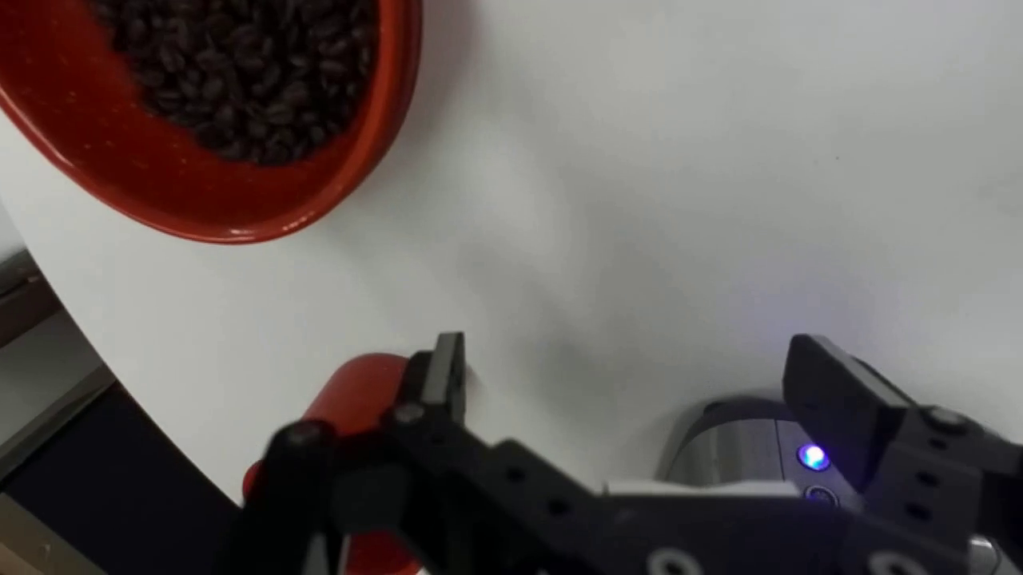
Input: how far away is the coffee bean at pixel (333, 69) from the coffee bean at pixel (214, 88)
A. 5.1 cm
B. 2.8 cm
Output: A
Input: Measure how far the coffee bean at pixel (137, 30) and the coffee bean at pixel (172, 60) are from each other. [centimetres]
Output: 1.6 cm
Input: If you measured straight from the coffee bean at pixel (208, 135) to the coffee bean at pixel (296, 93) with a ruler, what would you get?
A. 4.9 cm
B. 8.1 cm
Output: A
